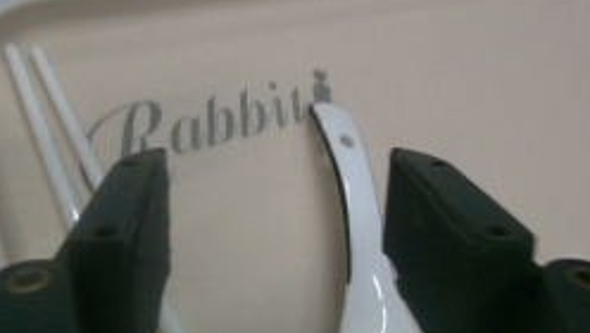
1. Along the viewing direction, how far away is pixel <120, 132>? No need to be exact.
6 in
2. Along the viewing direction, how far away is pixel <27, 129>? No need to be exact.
6 in
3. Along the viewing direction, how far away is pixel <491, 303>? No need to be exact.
3 in
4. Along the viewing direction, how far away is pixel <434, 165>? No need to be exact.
4 in
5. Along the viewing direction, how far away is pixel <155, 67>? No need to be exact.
7 in
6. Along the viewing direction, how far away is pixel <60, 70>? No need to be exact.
6 in
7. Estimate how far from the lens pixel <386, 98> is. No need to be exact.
9 in
